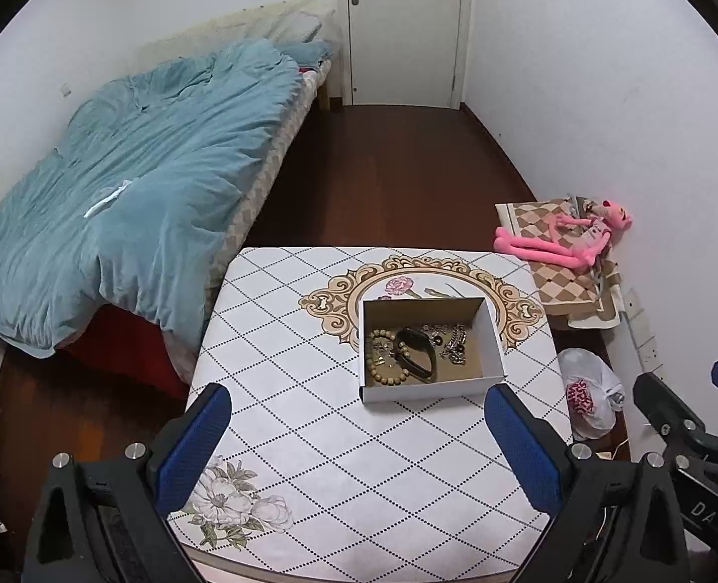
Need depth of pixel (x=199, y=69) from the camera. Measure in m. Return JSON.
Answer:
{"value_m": 1.237}
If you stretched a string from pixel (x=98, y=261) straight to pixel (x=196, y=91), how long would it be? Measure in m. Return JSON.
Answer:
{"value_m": 1.267}
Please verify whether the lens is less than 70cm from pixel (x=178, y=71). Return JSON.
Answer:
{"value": false}
